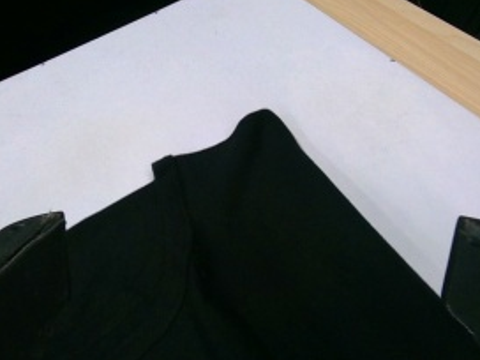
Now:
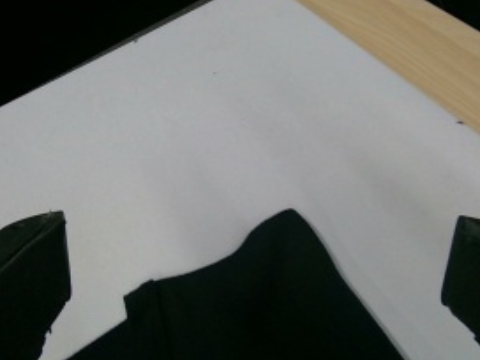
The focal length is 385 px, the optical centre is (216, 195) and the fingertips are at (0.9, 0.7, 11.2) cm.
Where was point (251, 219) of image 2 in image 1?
[236, 116]
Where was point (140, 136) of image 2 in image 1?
[160, 74]
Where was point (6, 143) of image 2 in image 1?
[59, 81]
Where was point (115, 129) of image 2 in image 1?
[142, 70]
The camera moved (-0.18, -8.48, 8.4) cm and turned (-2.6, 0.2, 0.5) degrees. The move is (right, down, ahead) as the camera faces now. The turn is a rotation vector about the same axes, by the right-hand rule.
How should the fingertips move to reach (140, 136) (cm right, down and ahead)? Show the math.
In image 1: (160, 74)
Lens distortion: small
Corrected for the turn = (160, 74) rotated by (2.6, -0.2, -0.5) degrees = (157, 55)
Parallax in y = 55 - 136 = -81 px
Pixels from centre = 55 - 195 = -140 px
Depth = (focal length · move down - pixels from centre · move ahead) / parallax = (385 · (-8.48) - (-140) · 8.4) / (-81) = (-3264.8 - (-1176)) / (-81) = -2088.8 / (-81) = 25.8 cm
Right of the camera = (x - centre x) · depth / focal length = (140 - 216) · 25.8 / 385 = -5.1 cm
Down from the camera = (y - centre y) · depth / focal length = (136 - 195) · 25.8 / 385 = -4.0 cm
Offset = (right, down, depth) - fingertips = (-5.1, -4.0, 25.8) - (0.9, 0.7, 11.2) = (-6.0, -4.7, 14.6) cm
If I closed now, would that point be between the fingertips? no
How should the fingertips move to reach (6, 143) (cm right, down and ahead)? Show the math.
In image 1: (59, 81)
Lens distortion: small
Corrected for the turn = (59, 81) rotated by (2.6, -0.2, -0.5) degrees = (54, 63)
Parallax in y = 63 - 143 = -80 px
Pixels from centre = 63 - 195 = -132 px
Depth = (focal length · move down - pixels from centre · move ahead) / parallax = (385 · (-8.48) - (-132) · 8.4) / (-80) = (-3264.8 - (-1108.8)) / (-80) = -2156 / (-80) = 26.9 cm
Right of the camera = (x - centre x) · depth / focal length = (6 - 216) · 26.9 / 385 = -14.7 cm
Down from the camera = (y - centre y) · depth / focal length = (143 - 195) · 26.9 / 385 = -3.6 cm
Offset = (right, down, depth) - fingertips = (-14.7, -3.6, 26.9) - (0.9, 0.7, 11.2) = (-15.6, -4.3, 15.7) cm
If I closed now, would that point be between the fingertips? no
